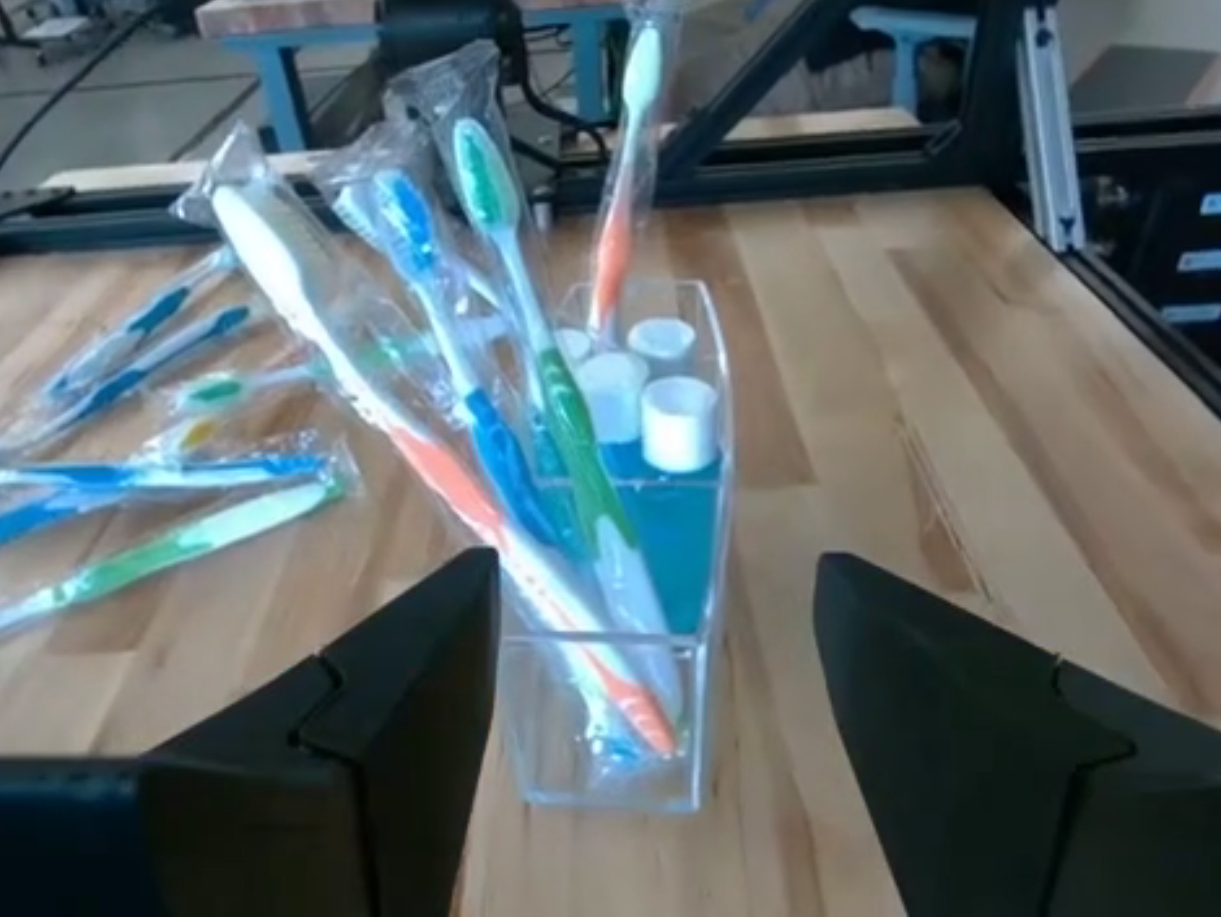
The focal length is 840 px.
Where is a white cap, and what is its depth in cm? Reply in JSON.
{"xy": [676, 398], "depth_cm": 24.6}
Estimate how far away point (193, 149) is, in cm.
318.2
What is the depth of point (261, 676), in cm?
29.9
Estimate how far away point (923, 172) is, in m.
0.583
